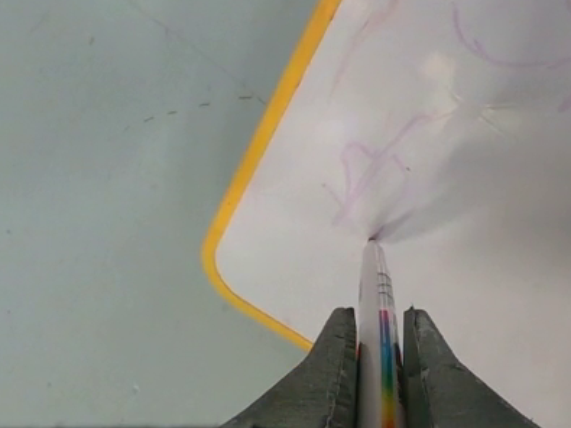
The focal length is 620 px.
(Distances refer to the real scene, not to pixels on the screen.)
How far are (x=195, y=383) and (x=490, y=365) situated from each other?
135mm

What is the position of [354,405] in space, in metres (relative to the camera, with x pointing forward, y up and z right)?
(0.102, -0.032, 0.012)

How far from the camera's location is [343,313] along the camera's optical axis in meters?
0.140

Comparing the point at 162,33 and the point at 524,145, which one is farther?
the point at 162,33

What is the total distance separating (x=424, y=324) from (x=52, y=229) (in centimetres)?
22.2

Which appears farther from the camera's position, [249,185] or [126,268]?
[126,268]

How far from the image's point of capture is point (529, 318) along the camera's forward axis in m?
0.227

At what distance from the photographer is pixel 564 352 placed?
23.1 centimetres

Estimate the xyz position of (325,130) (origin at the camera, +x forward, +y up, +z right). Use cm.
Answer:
(21.1, 2.8, 1.4)

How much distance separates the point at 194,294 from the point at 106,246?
0.045 m

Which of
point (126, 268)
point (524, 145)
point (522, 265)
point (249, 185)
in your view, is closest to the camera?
point (524, 145)

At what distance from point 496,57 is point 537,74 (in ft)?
0.042

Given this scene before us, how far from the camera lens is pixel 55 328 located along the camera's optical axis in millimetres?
296

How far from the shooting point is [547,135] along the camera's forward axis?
18.2cm

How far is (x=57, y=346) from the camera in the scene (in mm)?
295

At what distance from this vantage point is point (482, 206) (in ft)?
0.673

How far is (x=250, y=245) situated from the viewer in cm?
25.1

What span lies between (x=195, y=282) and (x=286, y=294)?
0.183 feet

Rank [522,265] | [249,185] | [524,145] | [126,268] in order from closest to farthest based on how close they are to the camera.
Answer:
[524,145], [522,265], [249,185], [126,268]

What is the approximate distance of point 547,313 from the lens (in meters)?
0.222

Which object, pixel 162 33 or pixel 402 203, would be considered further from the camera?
pixel 162 33

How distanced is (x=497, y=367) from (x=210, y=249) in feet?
0.423

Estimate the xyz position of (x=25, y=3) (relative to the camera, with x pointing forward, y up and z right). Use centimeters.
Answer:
(31.5, 9.6, -11.8)
